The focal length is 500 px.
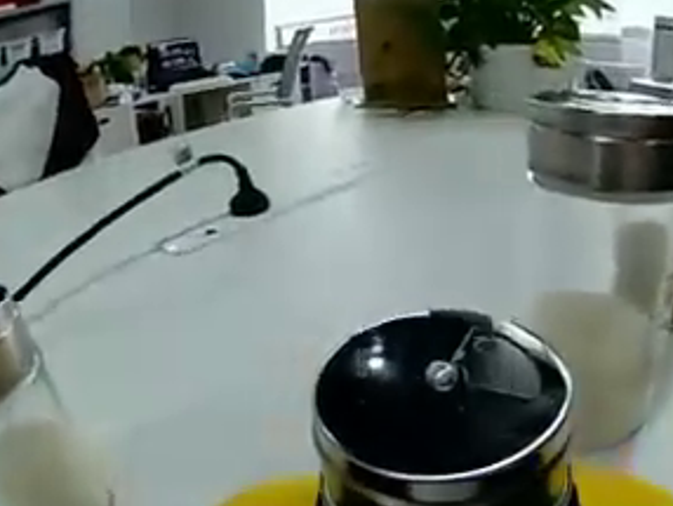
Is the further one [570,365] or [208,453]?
[208,453]

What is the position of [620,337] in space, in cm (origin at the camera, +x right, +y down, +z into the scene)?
(8.4, 2.6, 12.9)

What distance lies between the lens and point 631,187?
0.111 metres

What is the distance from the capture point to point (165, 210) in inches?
19.14

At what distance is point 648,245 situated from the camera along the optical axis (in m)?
0.118

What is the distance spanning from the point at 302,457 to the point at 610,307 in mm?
121

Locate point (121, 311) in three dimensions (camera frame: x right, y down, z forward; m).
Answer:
(-0.143, 0.037, 0.301)

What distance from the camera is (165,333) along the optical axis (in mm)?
269

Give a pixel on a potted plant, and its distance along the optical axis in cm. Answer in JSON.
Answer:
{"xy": [507, 5], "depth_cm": 77.2}

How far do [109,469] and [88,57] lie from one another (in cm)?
493.0

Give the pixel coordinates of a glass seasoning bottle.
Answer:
(441, 462)

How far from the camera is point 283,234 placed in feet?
1.266

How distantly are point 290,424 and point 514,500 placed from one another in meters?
0.140

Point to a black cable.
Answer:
(102, 222)

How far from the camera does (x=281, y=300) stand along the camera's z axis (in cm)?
28.8

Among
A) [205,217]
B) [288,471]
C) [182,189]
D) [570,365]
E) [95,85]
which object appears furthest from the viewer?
[95,85]

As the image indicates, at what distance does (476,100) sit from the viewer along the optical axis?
0.901 meters

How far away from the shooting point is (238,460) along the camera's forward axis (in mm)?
177

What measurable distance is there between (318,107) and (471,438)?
1092 millimetres

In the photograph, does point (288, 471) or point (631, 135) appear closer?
point (631, 135)
